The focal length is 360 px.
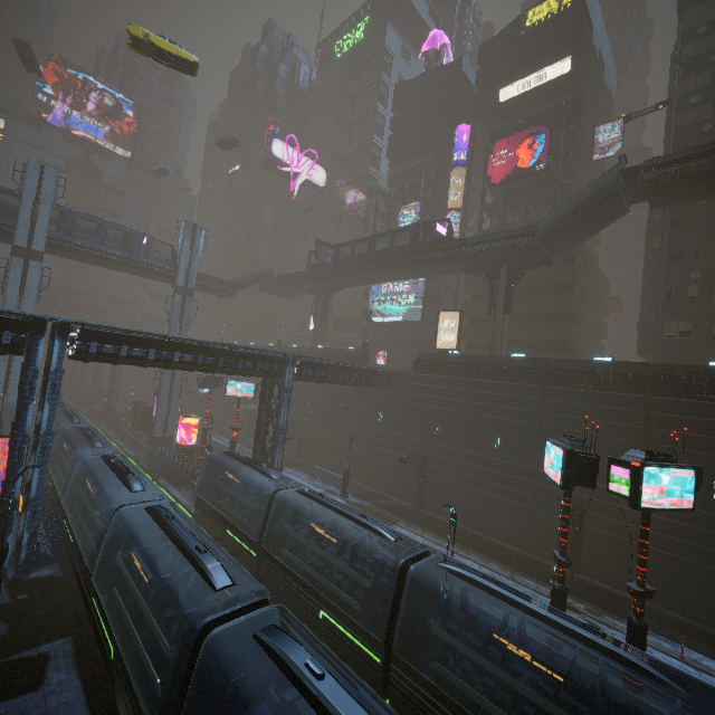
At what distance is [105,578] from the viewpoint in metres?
13.7

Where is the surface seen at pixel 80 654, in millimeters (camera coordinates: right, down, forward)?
(-9916, 10637, 12820)

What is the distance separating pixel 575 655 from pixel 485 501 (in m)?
18.8

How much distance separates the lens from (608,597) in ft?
68.3

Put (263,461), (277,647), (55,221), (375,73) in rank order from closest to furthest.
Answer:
1. (277,647)
2. (263,461)
3. (55,221)
4. (375,73)

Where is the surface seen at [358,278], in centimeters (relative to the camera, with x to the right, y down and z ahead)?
(7, -993, 4509)

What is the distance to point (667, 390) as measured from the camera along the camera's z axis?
858 inches

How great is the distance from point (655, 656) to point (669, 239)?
97.7 feet

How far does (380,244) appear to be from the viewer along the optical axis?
67.4m

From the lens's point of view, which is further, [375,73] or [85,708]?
[375,73]

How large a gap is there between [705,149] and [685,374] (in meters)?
13.9

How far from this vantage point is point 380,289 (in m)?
52.7

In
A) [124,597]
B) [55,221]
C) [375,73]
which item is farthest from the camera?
[375,73]

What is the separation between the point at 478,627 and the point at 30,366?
21396 mm

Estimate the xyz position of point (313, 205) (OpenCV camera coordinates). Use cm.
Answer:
(-931, -3218, 7544)

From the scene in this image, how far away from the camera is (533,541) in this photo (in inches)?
1005

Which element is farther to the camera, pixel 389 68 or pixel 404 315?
pixel 389 68

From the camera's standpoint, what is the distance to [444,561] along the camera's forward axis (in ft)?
41.1

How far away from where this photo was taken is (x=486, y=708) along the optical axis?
9914 mm

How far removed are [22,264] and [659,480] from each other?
47771 millimetres

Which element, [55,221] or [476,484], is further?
[55,221]

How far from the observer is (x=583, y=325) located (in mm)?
38281

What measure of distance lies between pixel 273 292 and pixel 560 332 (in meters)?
40.8
